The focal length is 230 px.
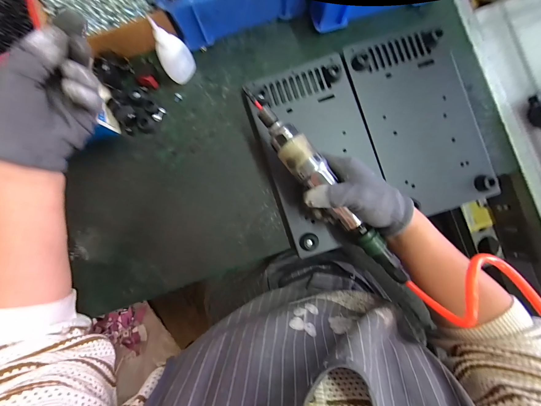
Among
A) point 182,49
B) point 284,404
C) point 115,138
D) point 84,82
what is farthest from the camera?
point 115,138

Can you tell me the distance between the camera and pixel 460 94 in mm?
333

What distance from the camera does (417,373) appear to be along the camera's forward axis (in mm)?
208

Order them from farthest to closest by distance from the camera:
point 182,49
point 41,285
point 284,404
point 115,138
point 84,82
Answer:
point 115,138 > point 182,49 > point 41,285 > point 84,82 > point 284,404

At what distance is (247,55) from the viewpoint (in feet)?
1.162

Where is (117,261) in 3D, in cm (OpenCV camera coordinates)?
(-22.7, 8.7, 34.2)

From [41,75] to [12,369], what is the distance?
25.3 centimetres

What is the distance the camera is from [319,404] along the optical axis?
0.624 feet

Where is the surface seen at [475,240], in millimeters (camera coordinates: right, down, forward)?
(367, 66, 412)

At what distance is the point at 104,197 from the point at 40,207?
13.0 centimetres

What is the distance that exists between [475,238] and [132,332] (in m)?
0.932

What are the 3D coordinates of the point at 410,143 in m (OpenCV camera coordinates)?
(0.200, -0.085, 0.330)

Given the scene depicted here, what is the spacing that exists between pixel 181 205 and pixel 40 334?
201 millimetres

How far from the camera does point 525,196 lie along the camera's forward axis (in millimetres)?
358

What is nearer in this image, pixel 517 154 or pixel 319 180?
pixel 319 180

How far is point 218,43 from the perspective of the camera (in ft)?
1.155

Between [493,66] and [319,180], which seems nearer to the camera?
[319,180]

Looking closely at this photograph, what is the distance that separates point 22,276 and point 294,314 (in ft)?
0.913

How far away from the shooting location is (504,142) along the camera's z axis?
0.353m

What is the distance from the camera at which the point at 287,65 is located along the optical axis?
35.5 cm

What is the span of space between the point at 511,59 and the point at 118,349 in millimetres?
1146

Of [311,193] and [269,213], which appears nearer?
[311,193]

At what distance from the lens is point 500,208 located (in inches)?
15.61
